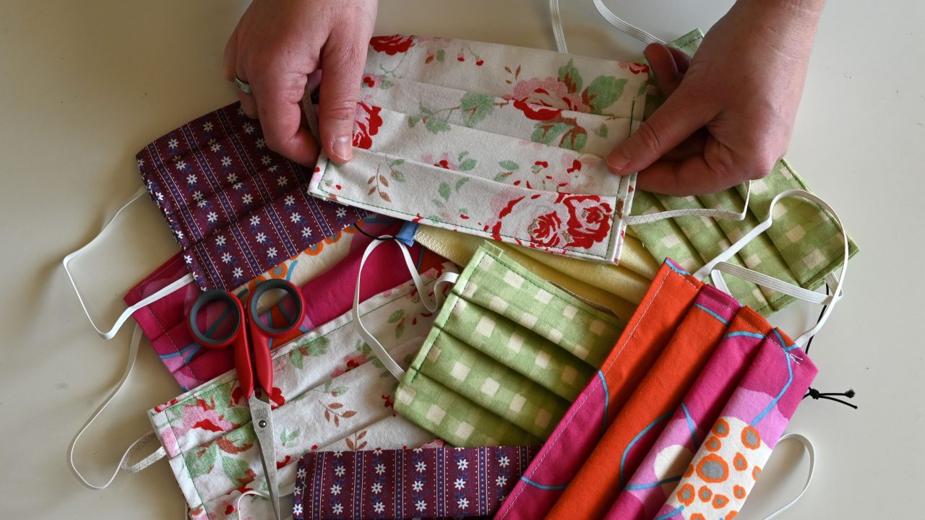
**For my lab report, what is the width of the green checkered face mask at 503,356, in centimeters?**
approx. 15.2 centimeters

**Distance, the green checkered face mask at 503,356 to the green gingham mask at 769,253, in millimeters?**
approx. 175 millimeters

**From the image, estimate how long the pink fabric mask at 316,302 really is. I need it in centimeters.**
approx. 18.5 centimeters

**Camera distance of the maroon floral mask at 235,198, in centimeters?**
approx. 59.6 centimeters

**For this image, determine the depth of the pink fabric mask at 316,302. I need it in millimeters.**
approx. 592 millimeters

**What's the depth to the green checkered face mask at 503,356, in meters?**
approx. 0.563 meters

